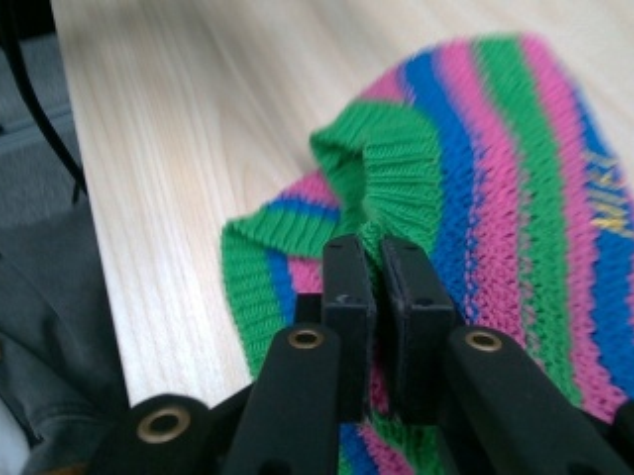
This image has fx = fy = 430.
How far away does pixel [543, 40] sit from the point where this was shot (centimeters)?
20.6 cm.
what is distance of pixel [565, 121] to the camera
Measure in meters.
0.130 m.
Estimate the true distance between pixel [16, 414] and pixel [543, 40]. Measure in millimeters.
331 mm.
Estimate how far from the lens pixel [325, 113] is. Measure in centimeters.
19.9 cm.
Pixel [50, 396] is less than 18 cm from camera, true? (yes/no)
No.
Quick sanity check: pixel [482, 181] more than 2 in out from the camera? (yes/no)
Yes.
